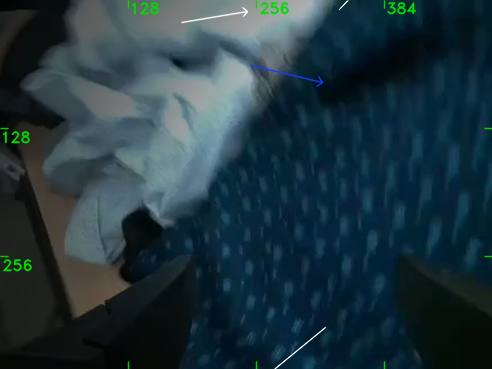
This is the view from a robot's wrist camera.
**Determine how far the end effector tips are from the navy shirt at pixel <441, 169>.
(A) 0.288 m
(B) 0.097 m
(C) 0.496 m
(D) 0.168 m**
(B)

